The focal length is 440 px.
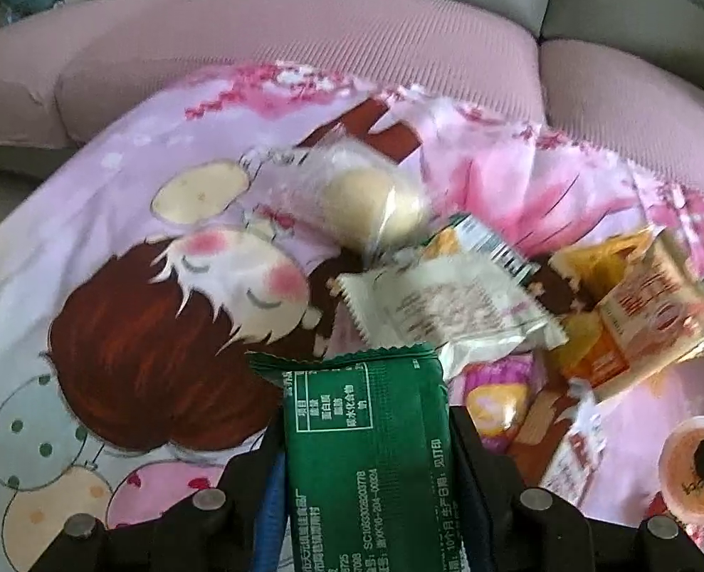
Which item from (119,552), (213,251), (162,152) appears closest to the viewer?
(119,552)

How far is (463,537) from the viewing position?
0.085 meters

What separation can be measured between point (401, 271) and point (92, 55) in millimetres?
726

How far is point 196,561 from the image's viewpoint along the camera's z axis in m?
0.060

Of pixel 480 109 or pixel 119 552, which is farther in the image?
pixel 480 109

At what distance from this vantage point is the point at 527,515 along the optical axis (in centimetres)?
6.9

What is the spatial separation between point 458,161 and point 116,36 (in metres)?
0.673

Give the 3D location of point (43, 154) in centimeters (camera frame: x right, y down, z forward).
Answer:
(-61.4, -26.9, 68.5)

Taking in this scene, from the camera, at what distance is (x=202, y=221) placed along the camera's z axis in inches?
10.08

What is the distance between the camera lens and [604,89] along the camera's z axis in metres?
0.523

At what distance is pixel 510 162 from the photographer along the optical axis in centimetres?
33.1

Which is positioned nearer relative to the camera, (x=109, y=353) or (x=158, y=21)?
(x=109, y=353)

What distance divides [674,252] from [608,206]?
5.74 inches

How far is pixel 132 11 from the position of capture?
2.322 ft

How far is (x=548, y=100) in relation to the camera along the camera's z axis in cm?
54.6

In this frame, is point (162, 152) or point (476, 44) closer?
point (162, 152)

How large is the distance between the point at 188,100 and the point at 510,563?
16.41 inches

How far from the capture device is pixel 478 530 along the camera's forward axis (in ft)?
0.245

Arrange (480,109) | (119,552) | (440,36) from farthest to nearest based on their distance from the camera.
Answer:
(440,36), (480,109), (119,552)

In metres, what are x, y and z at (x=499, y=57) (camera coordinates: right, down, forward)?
(0.218, -0.347, 0.569)

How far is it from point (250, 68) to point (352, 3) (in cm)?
37.8

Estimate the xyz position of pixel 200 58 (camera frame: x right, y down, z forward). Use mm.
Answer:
(-206, -308, 510)

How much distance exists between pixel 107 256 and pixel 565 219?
1.035ft
